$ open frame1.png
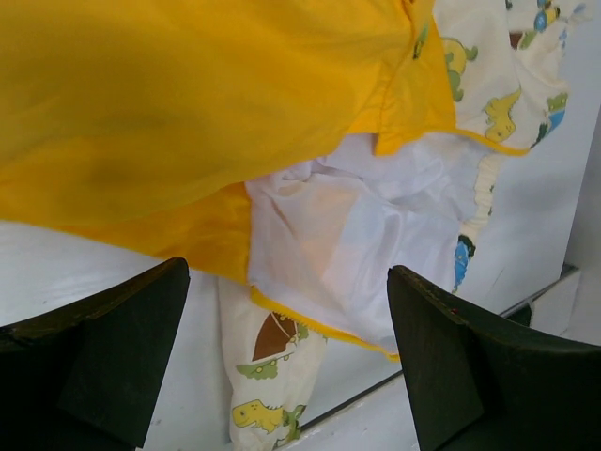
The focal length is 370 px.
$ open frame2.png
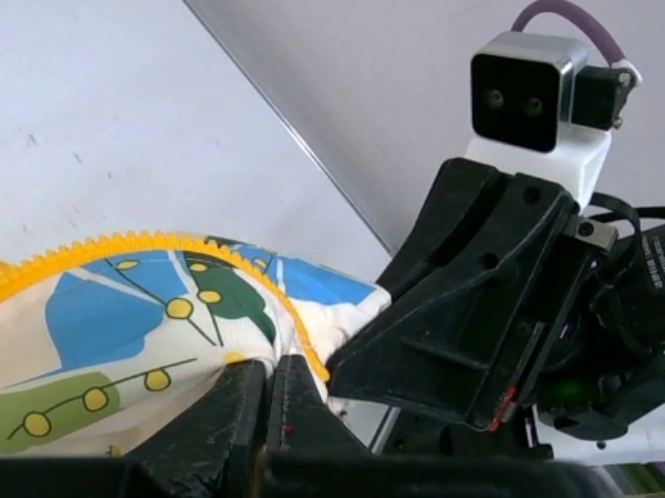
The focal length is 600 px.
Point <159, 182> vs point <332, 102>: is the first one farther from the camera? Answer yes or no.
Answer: no
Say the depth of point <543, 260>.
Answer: Roughly 25.1 centimeters.
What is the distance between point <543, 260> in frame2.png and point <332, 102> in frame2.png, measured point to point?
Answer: It comes to 55.1 centimeters.
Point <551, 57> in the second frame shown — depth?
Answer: 25.6 centimeters from the camera.
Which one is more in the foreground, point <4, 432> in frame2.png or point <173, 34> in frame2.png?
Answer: Pretty sure it's point <4, 432> in frame2.png.
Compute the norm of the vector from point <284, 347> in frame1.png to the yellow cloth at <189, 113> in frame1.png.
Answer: About 17.7 centimeters, straight-line.
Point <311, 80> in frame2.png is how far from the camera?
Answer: It's 75.9 centimeters away.
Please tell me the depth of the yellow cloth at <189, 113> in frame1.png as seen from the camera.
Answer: I'd estimate 19.7 centimeters.
